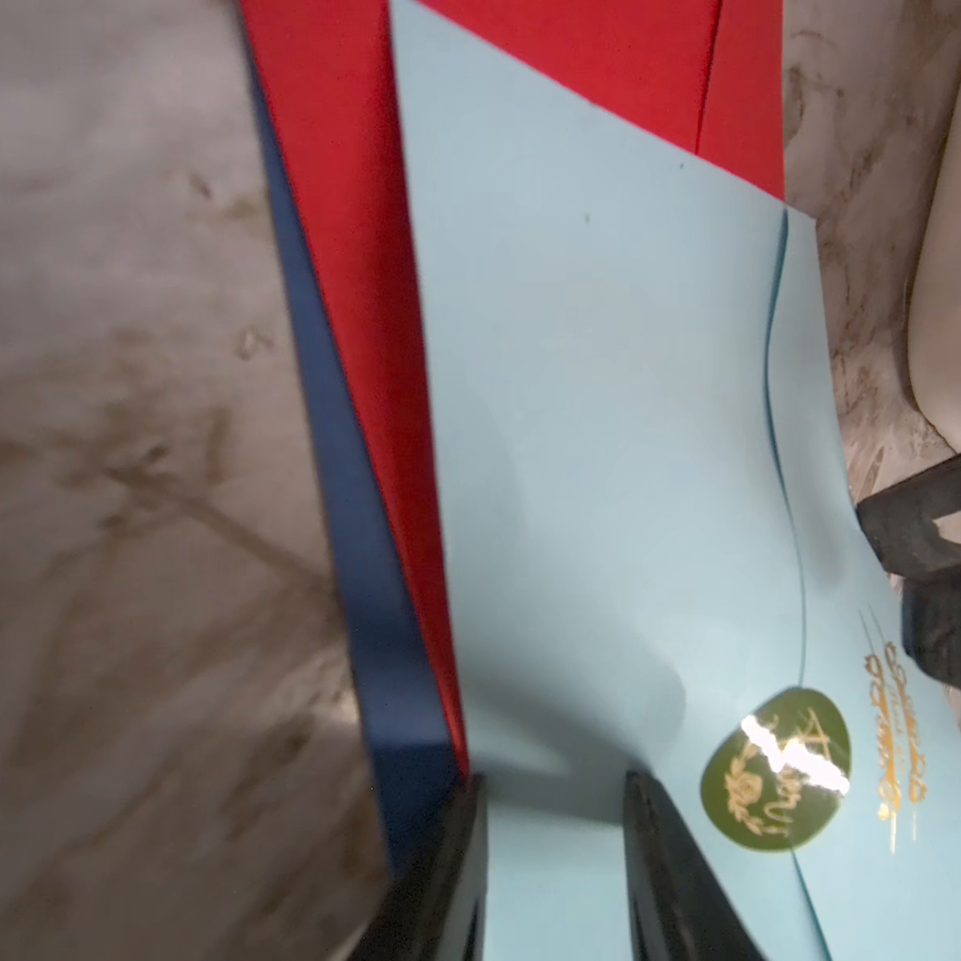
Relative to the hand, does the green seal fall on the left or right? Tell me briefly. Right, that's it.
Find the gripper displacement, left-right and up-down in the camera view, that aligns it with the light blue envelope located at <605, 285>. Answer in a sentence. The offset is 0.8 centimeters to the right and 7.7 centimeters up.
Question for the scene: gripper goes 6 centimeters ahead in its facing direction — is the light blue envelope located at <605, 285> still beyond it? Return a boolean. False
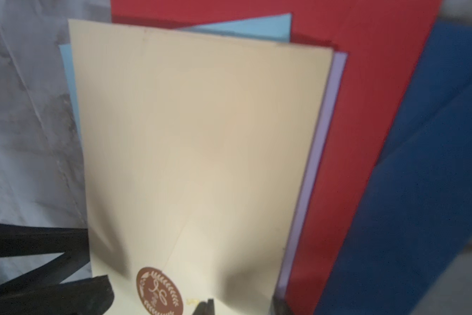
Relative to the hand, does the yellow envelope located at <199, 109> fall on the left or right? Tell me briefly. Left, that's it.
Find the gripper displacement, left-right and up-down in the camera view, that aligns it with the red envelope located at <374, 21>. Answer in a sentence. The offset is 3.3 centimeters to the right and 9.4 centimeters up.
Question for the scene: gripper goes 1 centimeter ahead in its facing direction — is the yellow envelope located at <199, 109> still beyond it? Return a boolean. True
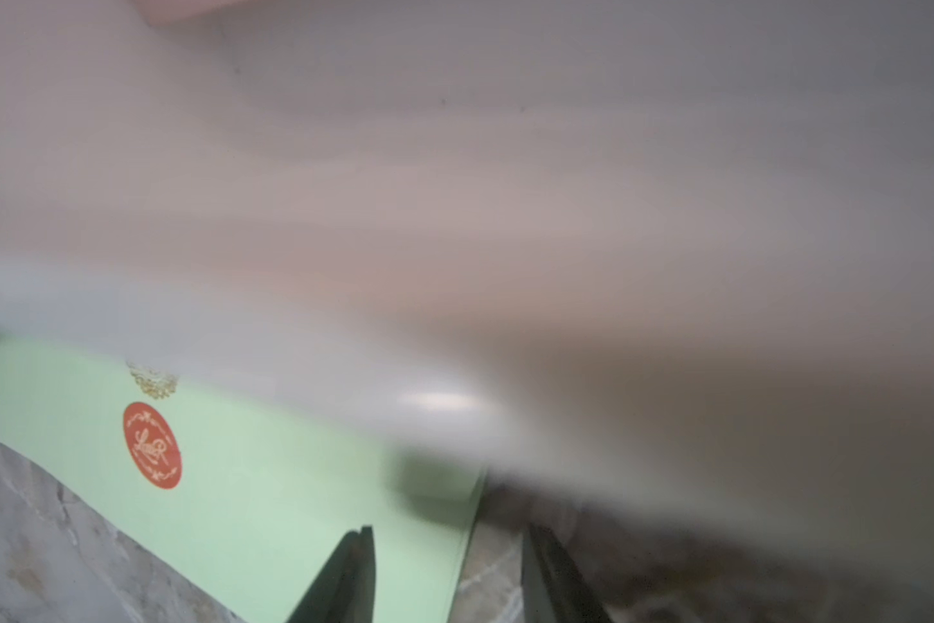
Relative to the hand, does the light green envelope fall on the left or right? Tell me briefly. Left, that's it.
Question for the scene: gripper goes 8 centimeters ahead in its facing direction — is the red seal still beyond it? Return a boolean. False
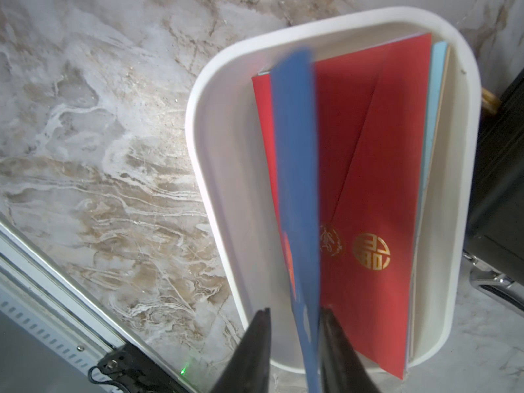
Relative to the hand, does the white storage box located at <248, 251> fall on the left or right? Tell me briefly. Left, that's it.
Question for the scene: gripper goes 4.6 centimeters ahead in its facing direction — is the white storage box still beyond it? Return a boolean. True
